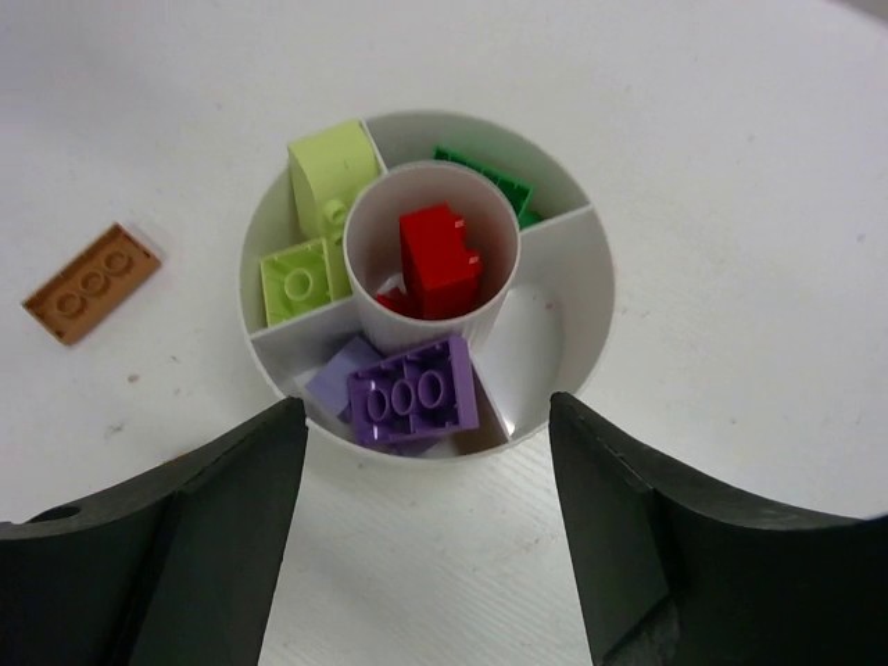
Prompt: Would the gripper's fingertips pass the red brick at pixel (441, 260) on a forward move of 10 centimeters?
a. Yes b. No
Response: a

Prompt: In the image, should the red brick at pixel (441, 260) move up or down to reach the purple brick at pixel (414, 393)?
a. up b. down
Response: b

